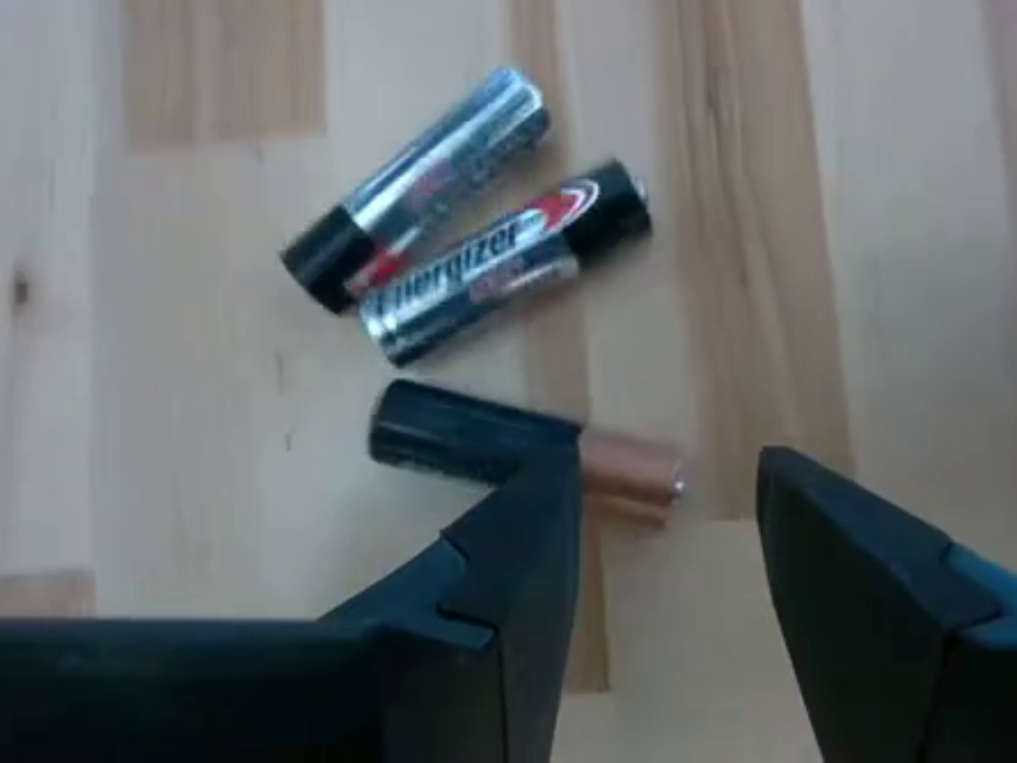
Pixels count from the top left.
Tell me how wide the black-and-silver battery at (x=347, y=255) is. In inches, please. My estimate is 0.5 inches.
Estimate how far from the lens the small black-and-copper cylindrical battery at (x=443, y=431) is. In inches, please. 4.6 inches from the camera.
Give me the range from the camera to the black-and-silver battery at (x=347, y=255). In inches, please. 4.6 inches from the camera.
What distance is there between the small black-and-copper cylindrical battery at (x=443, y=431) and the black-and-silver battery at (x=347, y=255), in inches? The distance is about 1.3 inches.
